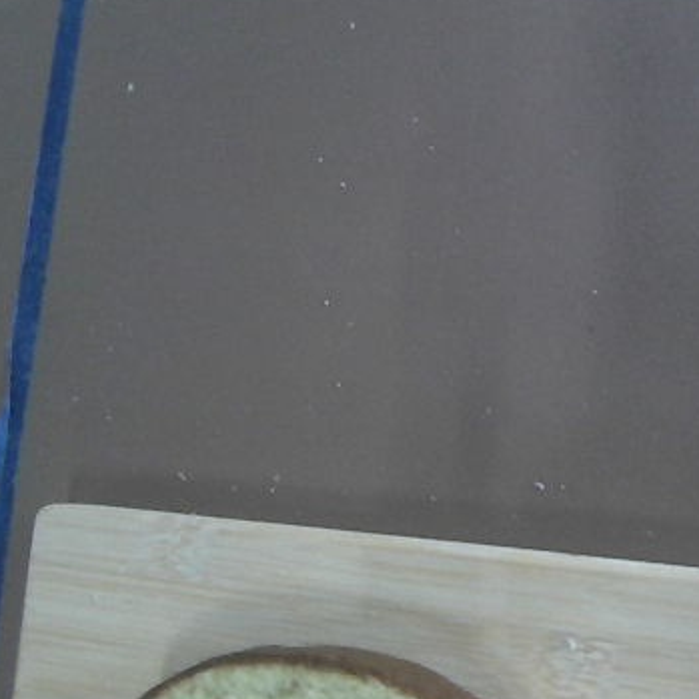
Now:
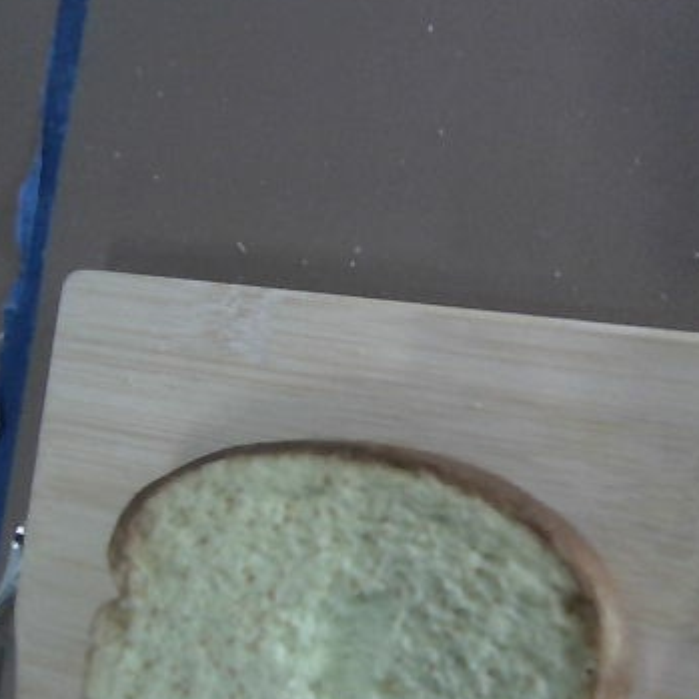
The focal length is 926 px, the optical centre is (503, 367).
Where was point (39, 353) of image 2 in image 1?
[13, 565]
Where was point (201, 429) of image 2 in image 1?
[154, 636]
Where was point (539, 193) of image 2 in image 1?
[416, 435]
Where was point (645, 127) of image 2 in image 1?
[492, 385]
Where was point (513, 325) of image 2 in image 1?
[397, 549]
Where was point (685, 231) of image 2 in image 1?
[525, 466]
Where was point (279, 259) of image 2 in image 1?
[213, 486]
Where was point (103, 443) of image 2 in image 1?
[73, 650]
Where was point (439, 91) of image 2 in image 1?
[335, 353]
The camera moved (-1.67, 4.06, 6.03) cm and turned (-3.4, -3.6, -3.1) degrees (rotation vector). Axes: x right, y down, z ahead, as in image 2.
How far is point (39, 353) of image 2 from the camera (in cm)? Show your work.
Match in image 1: (13, 565)
Lens distortion: small
Without the rotation = (13, 565) rotated by (3.4, 3.6, 3.1) degrees = (81, 479)
Disparity in y = 479 − 353 = 126 px
Pixels from centre = 479 − 367 = 112 px
Depth = (focal length × move down − pixels from centre × move ahead) ÷ disparity = (926 × 4.06 − 112 × 6.03) ÷ 126 = (3759.56 − 675.36) ÷ 126 = 3084.2 ÷ 126 = 24.5 cm
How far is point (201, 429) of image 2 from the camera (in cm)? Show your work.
Match in image 1: (154, 636)
Lens distortion: small
Without the rotation = (154, 636) rotated by (3.4, 3.6, 3.1) degrees = (212, 555)
Disparity in y = 555 − 429 = 126 px
Pixels from centre = 555 − 367 = 188 px
Depth = (focal length × move down − pixels from centre × move ahead) ÷ disparity = (926 × 4.06 − 188 × 6.03) ÷ 126 = (3759.56 − 1133.64) ÷ 126 = 2625.92 ÷ 126 = 20.8 cm
